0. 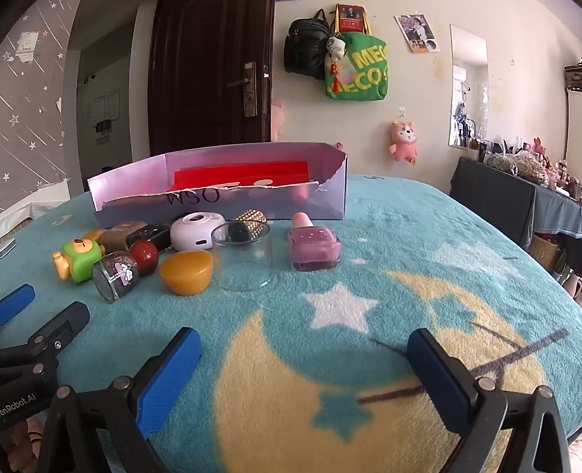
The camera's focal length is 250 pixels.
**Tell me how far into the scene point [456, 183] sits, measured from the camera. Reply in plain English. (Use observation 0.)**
Seen from the camera, point [456, 183] lies at a depth of 1245 mm.

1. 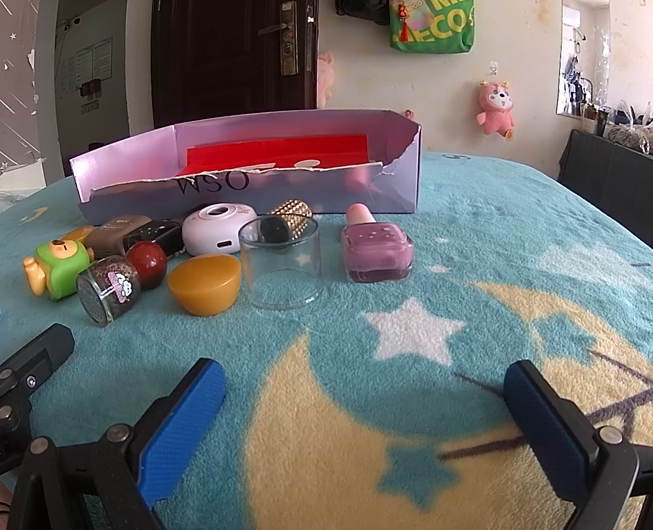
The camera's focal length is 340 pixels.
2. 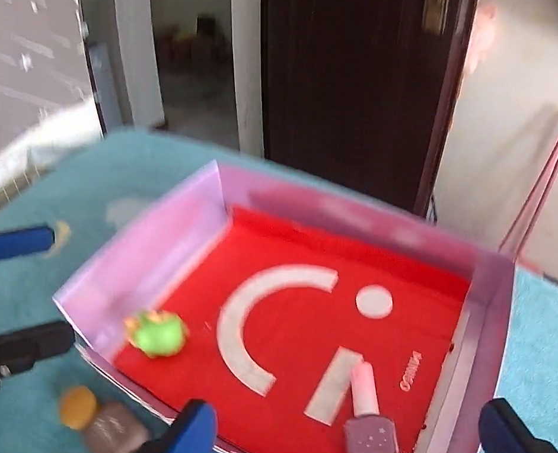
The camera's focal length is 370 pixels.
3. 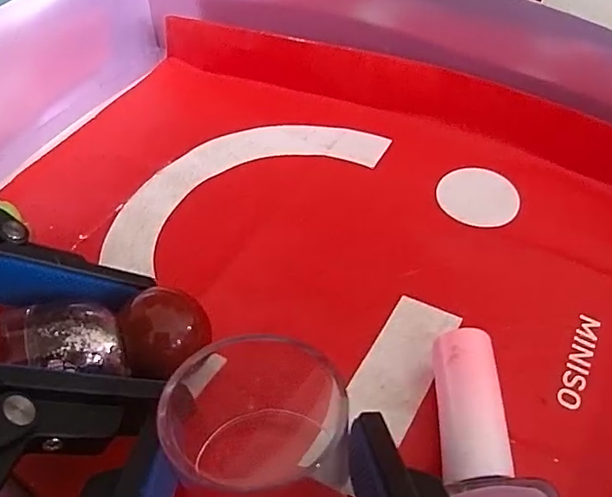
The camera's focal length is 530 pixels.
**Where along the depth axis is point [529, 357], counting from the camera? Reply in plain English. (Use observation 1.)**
Seen from the camera, point [529, 357] lies at a depth of 111 mm.

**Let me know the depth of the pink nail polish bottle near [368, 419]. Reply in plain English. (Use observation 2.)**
Measured from the camera, the pink nail polish bottle near [368, 419] is 207 mm away.

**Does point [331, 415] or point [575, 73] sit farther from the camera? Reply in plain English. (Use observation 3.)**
Of the two, point [331, 415] and point [575, 73], the farther is point [575, 73].

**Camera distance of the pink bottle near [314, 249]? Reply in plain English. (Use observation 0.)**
In camera coordinates, the pink bottle near [314, 249] has a depth of 165 mm.

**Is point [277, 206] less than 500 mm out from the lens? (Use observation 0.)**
yes

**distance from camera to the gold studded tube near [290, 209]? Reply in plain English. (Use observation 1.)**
Along the camera's viewing axis, the gold studded tube near [290, 209] is 204 mm out.

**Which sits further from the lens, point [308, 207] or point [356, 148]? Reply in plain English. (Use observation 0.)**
As for point [356, 148] and point [308, 207], the farther away is point [356, 148].

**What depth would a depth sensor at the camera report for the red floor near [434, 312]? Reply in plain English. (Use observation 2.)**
The camera sees the red floor near [434, 312] at a depth of 287 mm.

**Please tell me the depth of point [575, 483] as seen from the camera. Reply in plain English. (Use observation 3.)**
Point [575, 483] lies at roughly 117 mm from the camera.

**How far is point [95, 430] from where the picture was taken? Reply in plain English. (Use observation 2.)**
Point [95, 430] lies at roughly 217 mm from the camera.

